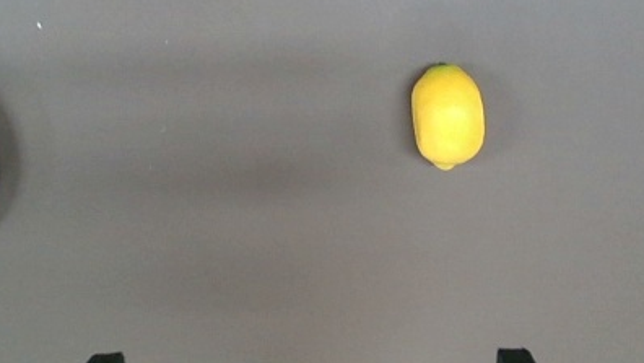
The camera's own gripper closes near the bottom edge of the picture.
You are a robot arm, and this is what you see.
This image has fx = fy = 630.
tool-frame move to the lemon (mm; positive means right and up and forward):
(+89, +48, +364)
